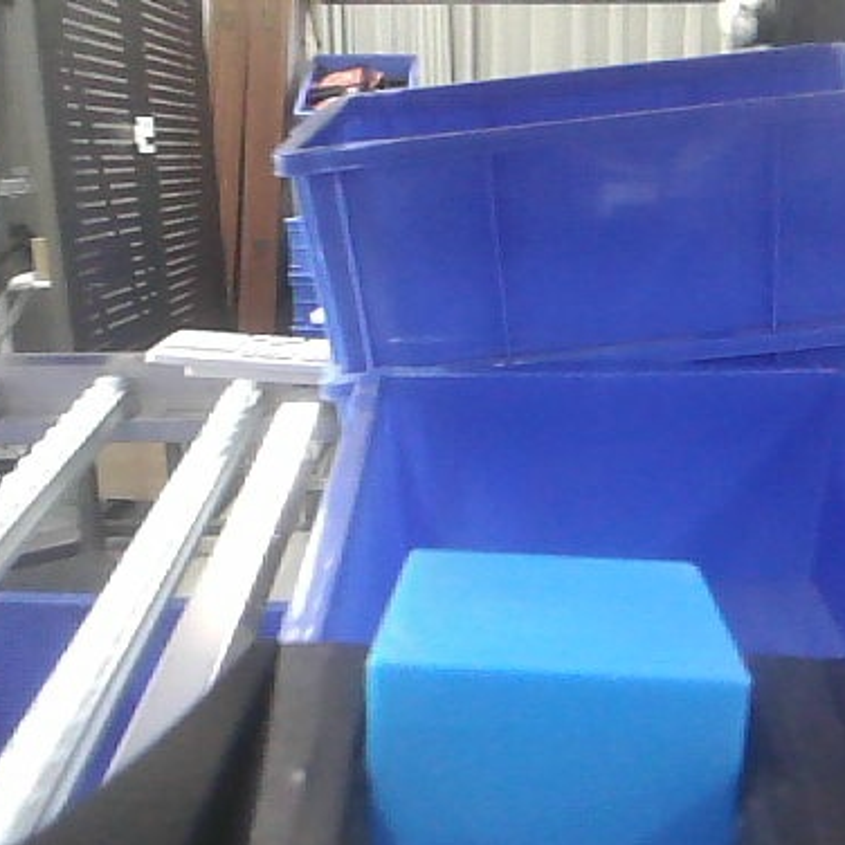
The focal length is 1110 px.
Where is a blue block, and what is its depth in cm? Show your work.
Position in the image: (560, 697)
Endpoints: (370, 768), (736, 781)
Size in pixels = √((736 − 370)² + (781 − 768)²) = 366 px
Actual size ≈ 3.3 cm
Depth = focal length × actual size / size in pixels = 1110 × 3.3 / 366 = 10.0 cm
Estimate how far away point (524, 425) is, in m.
0.754
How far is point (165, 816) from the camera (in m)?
0.081
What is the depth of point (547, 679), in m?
0.096
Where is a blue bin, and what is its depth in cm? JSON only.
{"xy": [715, 203], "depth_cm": 72.3}
